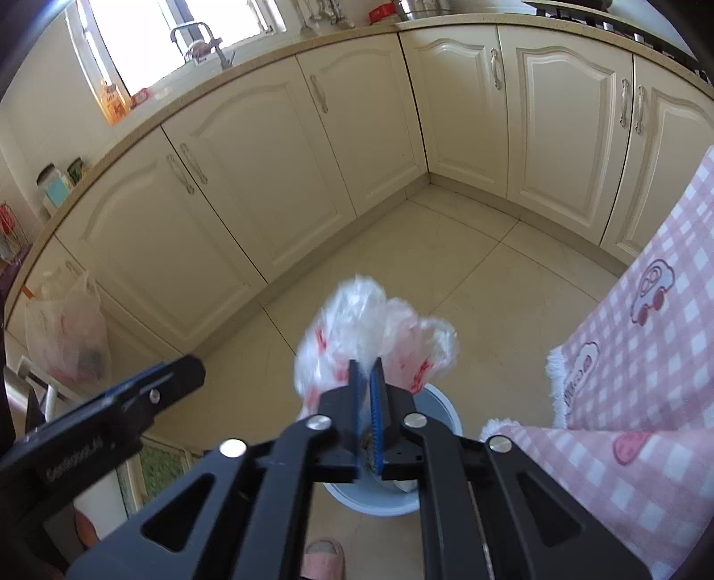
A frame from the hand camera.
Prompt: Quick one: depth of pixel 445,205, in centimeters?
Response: About 110.3 centimeters

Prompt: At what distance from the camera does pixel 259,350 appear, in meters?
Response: About 0.905 meters

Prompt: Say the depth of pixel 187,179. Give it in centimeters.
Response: About 59.3 centimeters

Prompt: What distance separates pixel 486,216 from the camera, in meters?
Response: About 1.002 meters

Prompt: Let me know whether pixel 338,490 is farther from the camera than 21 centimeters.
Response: Yep

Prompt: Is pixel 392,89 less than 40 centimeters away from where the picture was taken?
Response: Nope

